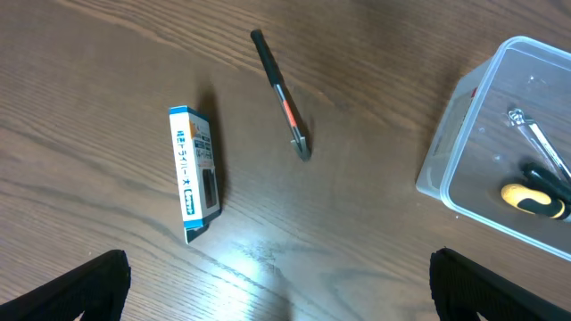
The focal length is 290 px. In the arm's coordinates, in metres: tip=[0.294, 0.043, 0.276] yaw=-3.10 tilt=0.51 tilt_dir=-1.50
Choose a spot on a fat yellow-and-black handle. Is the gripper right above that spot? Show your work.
Fat yellow-and-black handle: pixel (526, 199)
Going straight down, the gripper lands at: (289, 197)
Error right in the picture ~ 0.281 m
Error up in the picture ~ 0.002 m
Picture right, in the arm's axes = (cos(yaw), sin(yaw)) = (cos(-3.10), sin(-3.10)) = (-0.999, -0.042)
Picture up, in the arm's axes = (-sin(yaw), cos(yaw)) = (0.042, -0.999)
Move = error right * picture right + error up * picture up = 0.281 * (-0.999, -0.042) + 0.002 * (0.042, -0.999) = (-0.281, -0.014) m
Target = tip + move = (0.294, 0.043) + (-0.281, -0.014) = (0.013, 0.029) m
Length of the move = sqrt((-0.281)**2 + (-0.014)**2) = 0.281 m
Lined up (within 0.02 m)? 0.281 >= 0.02, so no
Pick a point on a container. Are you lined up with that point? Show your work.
Container: pixel (480, 150)
Going straight down, the gripper lands at: (289, 197)
Error right in the picture ~ 0.249 m
Error up in the picture ~ 0.064 m
Picture right, in the arm's axes = (cos(yaw), sin(yaw)) = (cos(-3.10), sin(-3.10)) = (-0.999, -0.042)
Picture up, in the arm's axes = (-sin(yaw), cos(yaw)) = (0.042, -0.999)
Move = error right * picture right + error up * picture up = 0.249 * (-0.999, -0.042) + 0.064 * (0.042, -0.999) = (-0.246, -0.074) m
Target = tip + move = (0.294, 0.043) + (-0.246, -0.074) = (0.048, -0.031) m
Length of the move = sqrt((-0.246)**2 + (-0.074)**2) = 0.257 m
Lined up (within 0.02 m)? 0.257 >= 0.02, so no
